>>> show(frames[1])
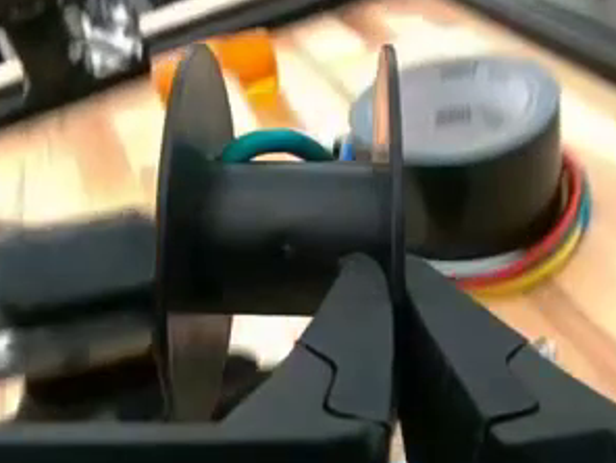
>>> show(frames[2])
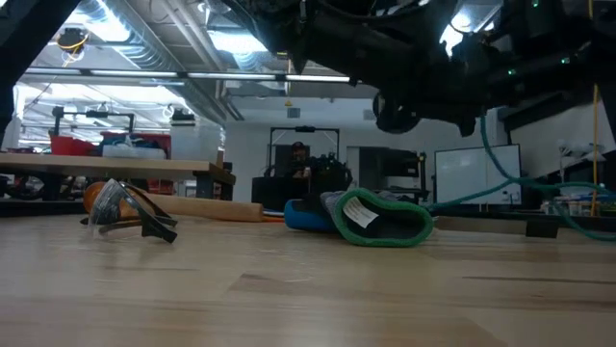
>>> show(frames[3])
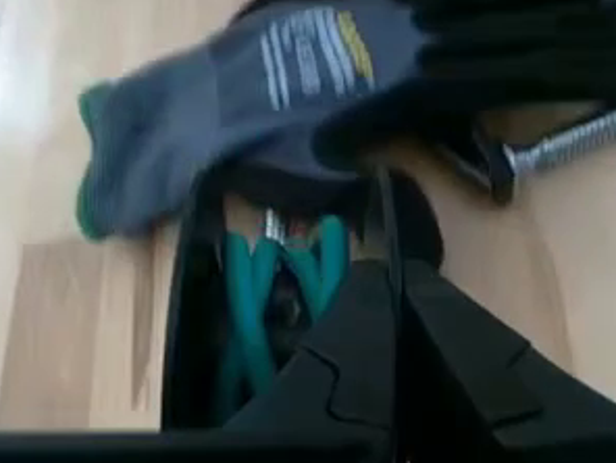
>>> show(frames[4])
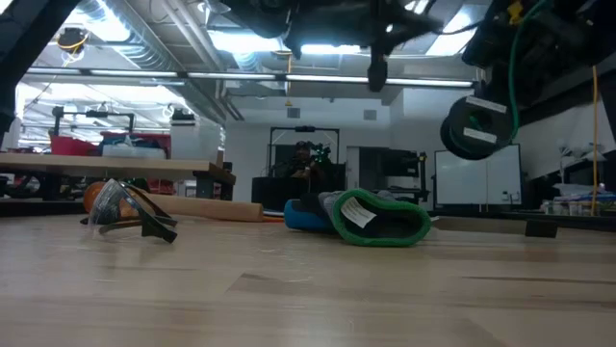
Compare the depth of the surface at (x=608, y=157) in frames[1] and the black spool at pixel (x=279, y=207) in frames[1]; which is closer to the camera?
black spool at pixel (x=279, y=207) in frames[1]
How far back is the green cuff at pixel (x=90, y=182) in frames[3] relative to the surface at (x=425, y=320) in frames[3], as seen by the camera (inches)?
8.0
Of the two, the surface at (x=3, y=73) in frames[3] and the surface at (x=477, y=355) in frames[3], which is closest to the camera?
surface at (x=477, y=355) in frames[3]
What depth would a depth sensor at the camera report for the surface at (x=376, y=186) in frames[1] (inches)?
4.5
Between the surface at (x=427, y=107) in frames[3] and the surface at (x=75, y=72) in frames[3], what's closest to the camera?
surface at (x=427, y=107) in frames[3]
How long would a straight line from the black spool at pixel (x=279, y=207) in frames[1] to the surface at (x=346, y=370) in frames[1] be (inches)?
1.9
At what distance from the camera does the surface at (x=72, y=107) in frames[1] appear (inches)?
24.9
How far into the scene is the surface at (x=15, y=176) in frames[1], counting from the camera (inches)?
21.6
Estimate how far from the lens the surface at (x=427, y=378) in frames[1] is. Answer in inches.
3.1
